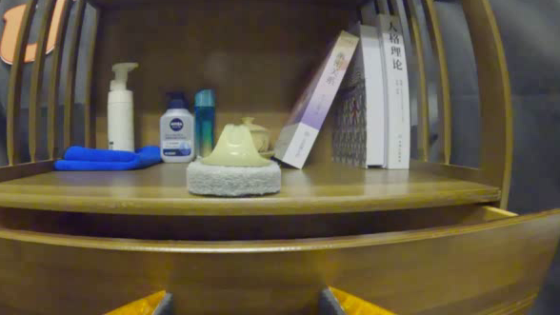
1. Would you say pixel (174, 186) lies more than 440 millimetres from where the camera is?
Options: No | Yes
No
2. Along the viewing direction, how far away is the rough grey sponge at (233, 178)?
Options: 220 millimetres | 353 millimetres
220 millimetres
3. Estimate the distance between the camera and pixel (348, 19).
Options: 580 millimetres | 271 millimetres | 126 millimetres
580 millimetres
4. So how far is the soft blue cloth at (105, 158) from the rough grey sponge at (233, 178)?
Options: 282 millimetres | 559 millimetres
282 millimetres
5. Is the distance from the camera to pixel (396, 10) smaller than the distance from the camera to pixel (232, 173)?
Options: Yes | No
No
6. Report the depth value at the soft blue cloth at (105, 158).
Options: 105 millimetres | 255 millimetres | 396 millimetres | 164 millimetres
396 millimetres
